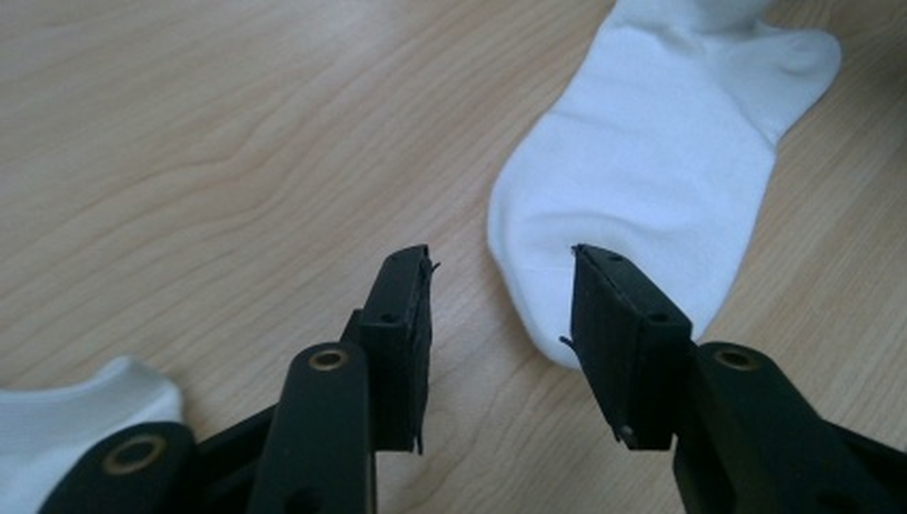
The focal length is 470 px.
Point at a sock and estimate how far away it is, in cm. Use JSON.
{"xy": [634, 176], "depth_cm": 16.0}
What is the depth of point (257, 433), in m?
0.07
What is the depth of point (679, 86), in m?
0.18
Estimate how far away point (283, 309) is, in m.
0.14
